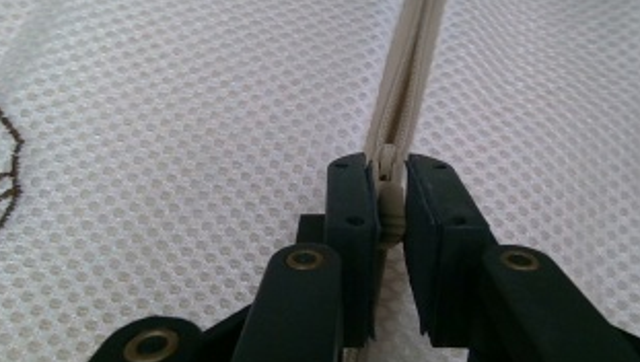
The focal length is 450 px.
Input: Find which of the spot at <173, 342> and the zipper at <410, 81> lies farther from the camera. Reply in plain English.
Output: Probably the zipper at <410, 81>.
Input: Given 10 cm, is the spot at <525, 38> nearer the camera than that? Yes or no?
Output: No
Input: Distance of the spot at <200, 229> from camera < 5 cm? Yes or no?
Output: No
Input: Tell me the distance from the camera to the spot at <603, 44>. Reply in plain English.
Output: Somewhere near 14.7 cm.
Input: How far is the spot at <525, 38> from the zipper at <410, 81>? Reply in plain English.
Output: I'd say 4.5 cm.
